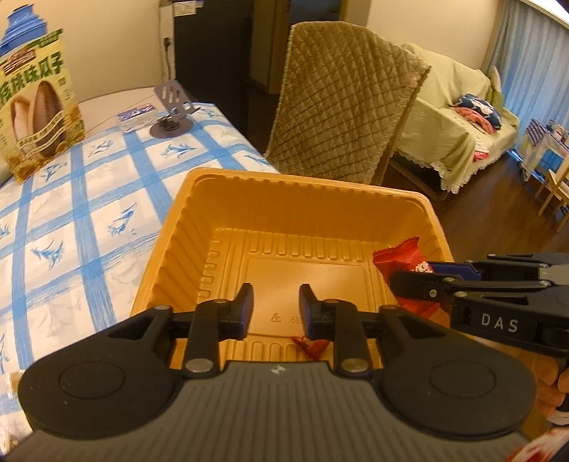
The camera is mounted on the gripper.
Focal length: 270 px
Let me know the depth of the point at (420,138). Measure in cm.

~148.5 cm.

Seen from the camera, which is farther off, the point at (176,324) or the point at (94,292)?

The point at (94,292).

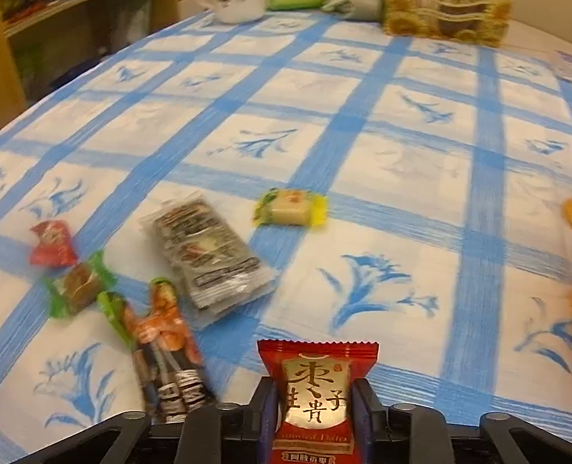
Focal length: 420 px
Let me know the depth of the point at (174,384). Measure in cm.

~16.0 cm.

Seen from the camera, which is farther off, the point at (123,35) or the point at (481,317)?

The point at (123,35).

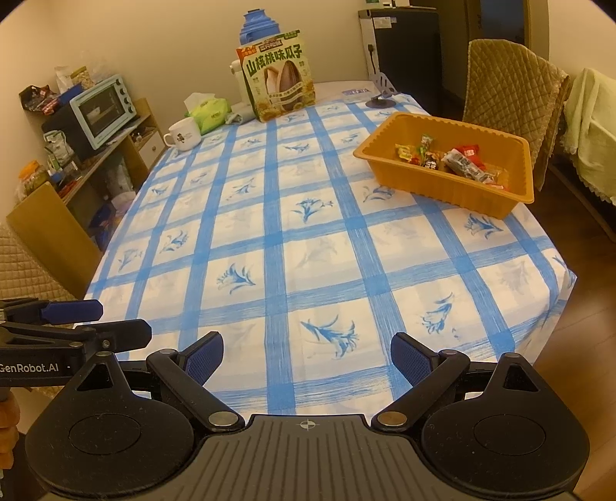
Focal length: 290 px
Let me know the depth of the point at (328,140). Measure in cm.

~59.4 cm.

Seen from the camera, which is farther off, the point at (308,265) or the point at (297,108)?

The point at (297,108).

